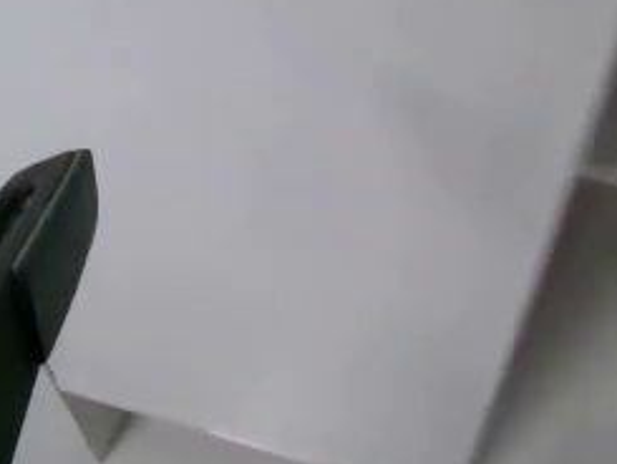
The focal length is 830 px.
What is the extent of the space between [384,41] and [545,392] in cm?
34.8

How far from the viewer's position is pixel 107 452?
659 mm

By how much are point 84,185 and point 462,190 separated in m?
0.195

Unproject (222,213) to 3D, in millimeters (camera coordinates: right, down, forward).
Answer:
(-36, -8, 352)

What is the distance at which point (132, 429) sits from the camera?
66.9cm

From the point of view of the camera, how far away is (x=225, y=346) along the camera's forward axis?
442 millimetres

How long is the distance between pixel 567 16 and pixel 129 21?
0.146 m

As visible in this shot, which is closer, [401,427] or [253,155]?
[253,155]

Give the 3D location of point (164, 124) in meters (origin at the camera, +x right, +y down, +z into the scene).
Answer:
(-0.055, -0.042, 0.320)

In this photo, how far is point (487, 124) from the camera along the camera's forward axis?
0.272 meters

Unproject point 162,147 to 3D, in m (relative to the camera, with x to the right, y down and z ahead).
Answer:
(-0.058, -0.034, 0.330)

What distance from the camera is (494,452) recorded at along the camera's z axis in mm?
515

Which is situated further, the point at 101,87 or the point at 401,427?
the point at 401,427

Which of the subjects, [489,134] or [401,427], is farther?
[401,427]

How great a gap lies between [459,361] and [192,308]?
13.6 centimetres

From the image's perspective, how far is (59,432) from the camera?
2.263 ft

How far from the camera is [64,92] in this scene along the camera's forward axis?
322mm

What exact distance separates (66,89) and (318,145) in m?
0.101

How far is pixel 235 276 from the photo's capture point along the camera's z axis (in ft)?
1.269

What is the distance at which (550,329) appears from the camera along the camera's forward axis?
560 mm

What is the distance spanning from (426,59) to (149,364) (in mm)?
290
